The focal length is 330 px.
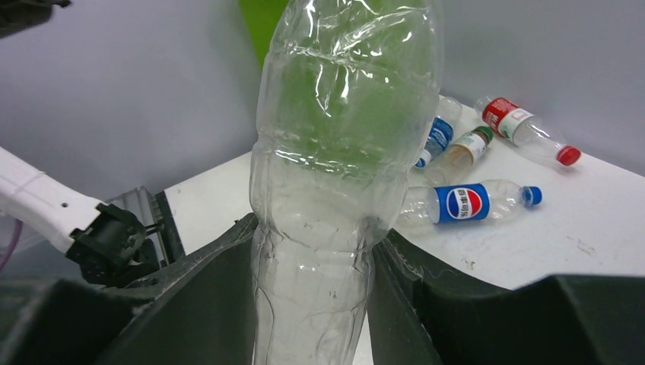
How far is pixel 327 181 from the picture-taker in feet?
0.352

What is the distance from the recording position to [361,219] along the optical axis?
110mm

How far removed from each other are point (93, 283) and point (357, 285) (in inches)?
19.03

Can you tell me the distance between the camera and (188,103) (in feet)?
2.308

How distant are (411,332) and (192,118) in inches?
29.07

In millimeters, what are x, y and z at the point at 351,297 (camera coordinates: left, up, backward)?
(-10, -38, -109)

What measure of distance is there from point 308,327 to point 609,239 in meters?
0.541

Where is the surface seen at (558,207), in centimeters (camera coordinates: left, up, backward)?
(-37.7, -4.0, -51.6)

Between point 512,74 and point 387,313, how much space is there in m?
0.732

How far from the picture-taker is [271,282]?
0.106m

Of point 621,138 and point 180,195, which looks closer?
point 621,138

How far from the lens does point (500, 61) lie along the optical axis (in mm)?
680

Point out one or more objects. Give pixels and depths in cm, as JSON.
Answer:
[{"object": "red-label bottle", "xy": [525, 129], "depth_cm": 60.7}, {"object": "Pepsi bottle", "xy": [463, 202], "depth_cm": 49.2}, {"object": "brownish bottle", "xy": [460, 147], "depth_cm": 58.9}]

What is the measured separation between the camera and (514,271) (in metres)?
0.444

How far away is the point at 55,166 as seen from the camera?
0.633m

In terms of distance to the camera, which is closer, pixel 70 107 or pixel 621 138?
pixel 621 138

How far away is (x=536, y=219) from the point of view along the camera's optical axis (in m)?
0.505

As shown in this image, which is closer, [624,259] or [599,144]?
[624,259]
